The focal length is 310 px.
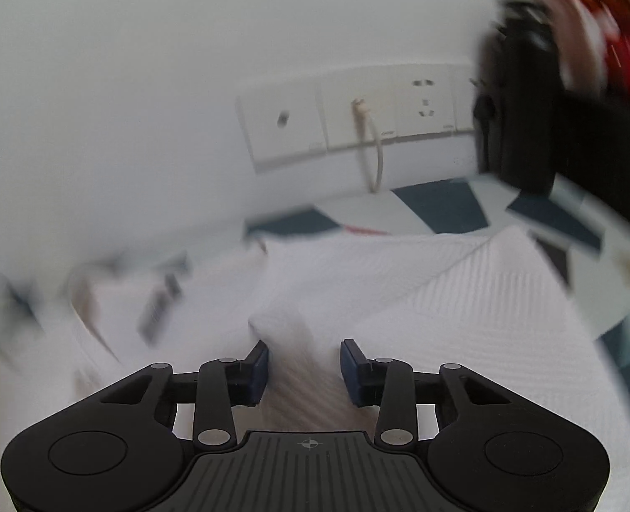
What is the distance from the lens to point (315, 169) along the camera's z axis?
0.35m

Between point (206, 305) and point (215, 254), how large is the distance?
0.278ft

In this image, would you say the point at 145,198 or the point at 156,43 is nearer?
the point at 156,43

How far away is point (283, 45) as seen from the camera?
10.73 inches

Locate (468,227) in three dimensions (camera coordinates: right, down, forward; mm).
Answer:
(162, -31, 300)

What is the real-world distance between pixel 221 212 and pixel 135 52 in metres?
0.22

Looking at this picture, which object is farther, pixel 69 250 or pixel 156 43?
pixel 69 250

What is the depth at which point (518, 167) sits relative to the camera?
321 mm

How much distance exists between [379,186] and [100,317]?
1.184 feet

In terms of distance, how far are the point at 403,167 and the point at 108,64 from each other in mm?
375

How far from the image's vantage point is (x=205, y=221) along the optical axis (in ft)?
1.20

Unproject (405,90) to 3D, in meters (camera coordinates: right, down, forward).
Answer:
(0.105, -0.193, 0.314)

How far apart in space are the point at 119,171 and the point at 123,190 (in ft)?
0.08

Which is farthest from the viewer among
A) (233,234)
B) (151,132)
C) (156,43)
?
(233,234)

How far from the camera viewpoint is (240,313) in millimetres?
261

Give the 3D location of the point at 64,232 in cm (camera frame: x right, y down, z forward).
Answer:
(-34.6, -3.7, 32.7)

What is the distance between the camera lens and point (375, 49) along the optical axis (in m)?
0.29

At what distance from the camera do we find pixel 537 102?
0.26 metres

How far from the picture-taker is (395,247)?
28.9cm

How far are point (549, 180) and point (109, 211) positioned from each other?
558mm

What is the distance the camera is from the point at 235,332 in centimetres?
24.0

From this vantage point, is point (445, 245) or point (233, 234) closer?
point (445, 245)

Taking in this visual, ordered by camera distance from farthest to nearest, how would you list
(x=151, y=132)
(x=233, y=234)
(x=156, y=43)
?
(x=233, y=234)
(x=151, y=132)
(x=156, y=43)
